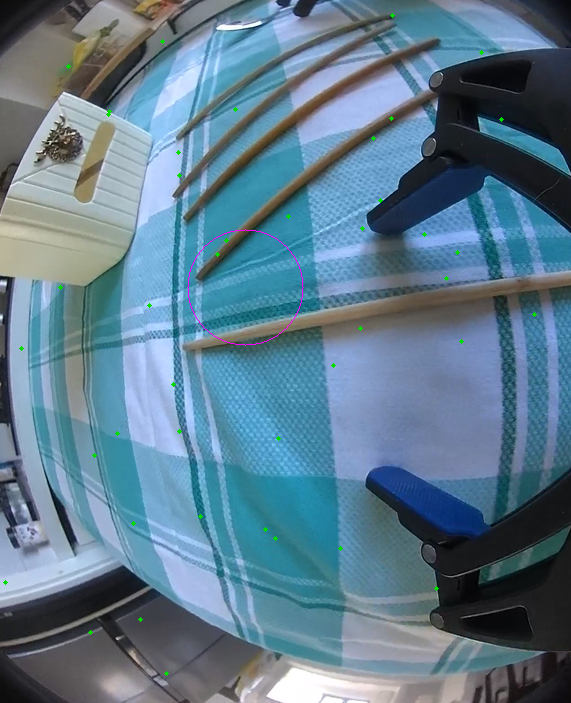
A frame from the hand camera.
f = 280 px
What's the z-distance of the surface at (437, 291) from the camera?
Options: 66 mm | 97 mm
97 mm
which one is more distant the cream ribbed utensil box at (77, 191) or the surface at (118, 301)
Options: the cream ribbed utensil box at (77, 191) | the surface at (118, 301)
the surface at (118, 301)
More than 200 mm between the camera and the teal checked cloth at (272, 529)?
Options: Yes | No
No
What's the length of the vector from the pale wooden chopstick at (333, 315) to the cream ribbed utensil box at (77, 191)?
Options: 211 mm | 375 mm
211 mm
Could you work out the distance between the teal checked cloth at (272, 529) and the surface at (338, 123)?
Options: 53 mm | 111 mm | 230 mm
230 mm
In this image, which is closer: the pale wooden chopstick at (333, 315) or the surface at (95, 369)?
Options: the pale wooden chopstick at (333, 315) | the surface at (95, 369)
the pale wooden chopstick at (333, 315)
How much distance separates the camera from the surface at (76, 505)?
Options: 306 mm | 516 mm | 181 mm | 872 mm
306 mm
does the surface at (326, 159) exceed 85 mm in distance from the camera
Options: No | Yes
Yes
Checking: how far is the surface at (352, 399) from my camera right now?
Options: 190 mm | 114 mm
114 mm
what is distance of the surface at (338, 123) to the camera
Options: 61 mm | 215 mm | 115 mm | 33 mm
115 mm
